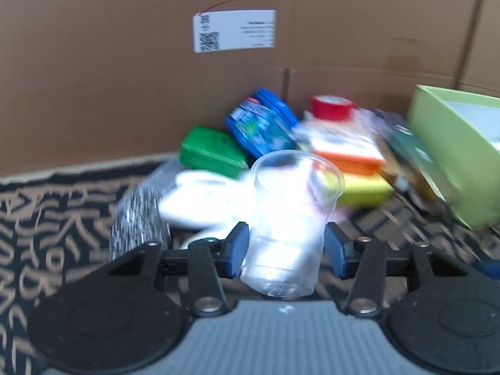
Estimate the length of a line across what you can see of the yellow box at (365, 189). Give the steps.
True span ≈ 2.8 cm
Edge pixels: (365, 176), (365, 207)
Apparent span = 207 - 176 = 31 px
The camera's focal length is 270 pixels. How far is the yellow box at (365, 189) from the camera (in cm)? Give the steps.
Depth = focal length * true span / apparent span = 270 * 2.8 / 31 = 24.4 cm
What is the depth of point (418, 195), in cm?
24.7
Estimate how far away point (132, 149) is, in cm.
26.8
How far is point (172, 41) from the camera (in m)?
0.218
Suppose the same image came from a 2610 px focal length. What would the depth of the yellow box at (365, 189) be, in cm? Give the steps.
Depth = focal length * true span / apparent span = 2610 * 2.8 / 31 = 235.7 cm
